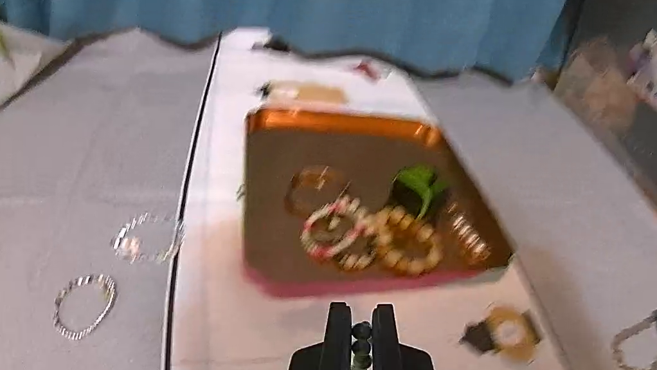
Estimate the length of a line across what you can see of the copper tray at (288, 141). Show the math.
Real size ≈ 25.6 cm
Edge pixels: (244, 201), (485, 201)
Size in pixels = 485 - 244 = 241 px
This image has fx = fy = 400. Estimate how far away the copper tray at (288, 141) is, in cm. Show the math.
Depth = focal length · real size / size in pixels = 400 · 25.6 / 241 = 42.5 cm
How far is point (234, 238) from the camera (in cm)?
33.2
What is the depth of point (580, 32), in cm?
66.9
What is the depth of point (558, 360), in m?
0.307
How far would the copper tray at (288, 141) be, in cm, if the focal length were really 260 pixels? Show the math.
Depth = focal length · real size / size in pixels = 260 · 25.6 / 241 = 27.6 cm
